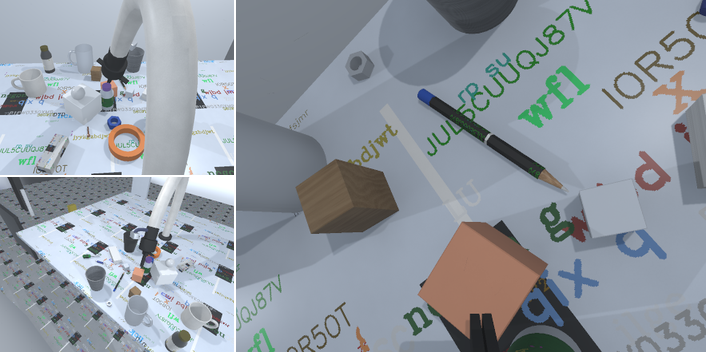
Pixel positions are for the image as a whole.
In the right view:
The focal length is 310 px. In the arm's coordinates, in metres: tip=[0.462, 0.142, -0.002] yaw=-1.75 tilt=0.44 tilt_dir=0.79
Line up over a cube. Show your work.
Cube: pixel (481, 277)
Going straight down, the gripper lands at: (493, 313)
Offset right in the image ≈ -0.005 m
Offset up in the image ≈ 0.018 m
Image right, in the arm's axes = (cos(yaw), sin(yaw)) = (cos(-1.75), sin(-1.75)) = (-0.178, -0.984)
Image up, in the arm's axes = (-sin(yaw), cos(yaw)) = (0.984, -0.178)
Move = offset right × image right + offset up × image up = -0.005 × (-0.178, -0.984) + 0.018 × (0.984, -0.178) = (0.019, 0.002) m
Goal = tip + move = (0.462, 0.142) + (0.019, 0.002) = (0.481, 0.144) m
Length of the move = √(0.019² + 0.002²) = 0.019 m
Lined up already (within 0.02 m)? 0.019 < 0.02, so yes
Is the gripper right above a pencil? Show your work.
Pencil: pixel (489, 139)
Going straight down, the gripper lands at: (493, 313)
Offset right in the image ≈ -0.009 m
Offset up in the image ≈ 0.102 m
Image right, in the arm's axes = (cos(yaw), sin(yaw)) = (cos(-1.75), sin(-1.75)) = (-0.178, -0.984)
Image up, in the arm's axes = (-sin(yaw), cos(yaw)) = (0.984, -0.178)
Move = offset right × image right + offset up × image up = -0.009 × (-0.178, -0.984) + 0.102 × (0.984, -0.178) = (0.102, -0.009) m
Goal = tip + move = (0.462, 0.142) + (0.102, -0.009) = (0.564, 0.133) m
Length of the move = √(0.102² + (-0.009)²) = 0.102 m
Lined up (within 0.02 m)? 0.102 ≥ 0.02, so no
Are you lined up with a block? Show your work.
Block: pixel (611, 209)
Going straight down, the gripper lands at: (493, 313)
Offset right in the image ≈ 0.060 m
Offset up in the image ≈ 0.052 m
Image right, in the arm's axes = (cos(yaw), sin(yaw)) = (cos(-1.75), sin(-1.75)) = (-0.178, -0.984)
Image up, in the arm's axes = (-sin(yaw), cos(yaw)) = (0.984, -0.178)
Move = offset right × image right + offset up × image up = 0.060 × (-0.178, -0.984) + 0.052 × (0.984, -0.178) = (0.040, -0.068) m
Goal = tip + move = (0.462, 0.142) + (0.040, -0.068) = (0.502, 0.074) m
Length of the move = √(0.040² + (-0.068)²) = 0.079 m
Lined up (within 0.02 m)? 0.079 ≥ 0.02, so no
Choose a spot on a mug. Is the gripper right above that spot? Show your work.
Mug: pixel (254, 163)
Going straight down, the gripper lands at: (493, 313)
Offset right in the image ≈ -0.157 m
Offset up in the image ≈ 0.088 m
Image right, in the arm's axes = (cos(yaw), sin(yaw)) = (cos(-1.75), sin(-1.75)) = (-0.178, -0.984)
Image up, in the arm's axes = (-sin(yaw), cos(yaw)) = (0.984, -0.178)
Move = offset right × image right + offset up × image up = -0.157 × (-0.178, -0.984) + 0.088 × (0.984, -0.178) = (0.115, 0.139) m
Goal = tip + move = (0.462, 0.142) + (0.115, 0.139) = (0.577, 0.281) m
Length of the move = √(0.115² + 0.139²) = 0.180 m
Lined up (within 0.02 m)? 0.180 ≥ 0.02, so no
